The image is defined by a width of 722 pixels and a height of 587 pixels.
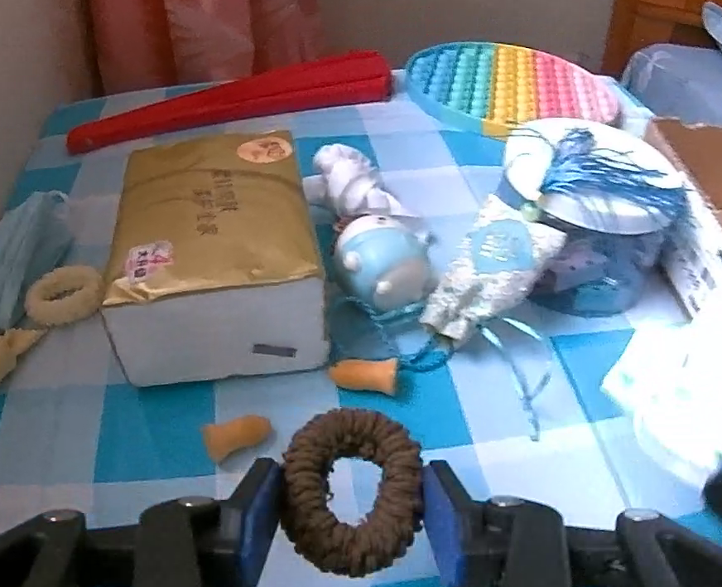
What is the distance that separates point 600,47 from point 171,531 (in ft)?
4.84

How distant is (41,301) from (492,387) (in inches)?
9.52

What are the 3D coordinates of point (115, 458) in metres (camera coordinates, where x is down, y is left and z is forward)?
(0.073, 0.110, 0.254)

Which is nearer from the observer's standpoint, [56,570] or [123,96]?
[56,570]

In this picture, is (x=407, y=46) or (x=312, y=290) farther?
(x=407, y=46)

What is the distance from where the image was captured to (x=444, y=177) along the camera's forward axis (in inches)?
16.94

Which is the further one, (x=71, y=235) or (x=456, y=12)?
(x=456, y=12)

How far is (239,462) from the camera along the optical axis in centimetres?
25.6

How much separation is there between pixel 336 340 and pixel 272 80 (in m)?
0.29

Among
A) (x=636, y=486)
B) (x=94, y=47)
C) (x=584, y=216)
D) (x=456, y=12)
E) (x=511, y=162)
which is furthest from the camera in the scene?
(x=456, y=12)

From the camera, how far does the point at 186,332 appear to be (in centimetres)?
26.1

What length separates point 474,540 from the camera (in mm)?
98

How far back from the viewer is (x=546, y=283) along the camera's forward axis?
1.068 feet

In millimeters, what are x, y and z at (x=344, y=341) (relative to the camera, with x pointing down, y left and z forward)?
(24, 8, 310)

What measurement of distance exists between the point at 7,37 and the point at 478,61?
43.2 centimetres

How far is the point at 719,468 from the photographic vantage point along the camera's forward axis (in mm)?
131

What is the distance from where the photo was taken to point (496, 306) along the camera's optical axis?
28.5 cm

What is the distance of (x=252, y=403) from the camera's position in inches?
11.02

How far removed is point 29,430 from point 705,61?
1243 millimetres

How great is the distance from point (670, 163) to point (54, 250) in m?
0.37

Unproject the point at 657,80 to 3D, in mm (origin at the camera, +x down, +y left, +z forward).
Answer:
(-407, -558, 1021)

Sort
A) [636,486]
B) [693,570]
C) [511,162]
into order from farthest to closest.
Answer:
[511,162] → [636,486] → [693,570]

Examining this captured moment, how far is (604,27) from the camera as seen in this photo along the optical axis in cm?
125.7
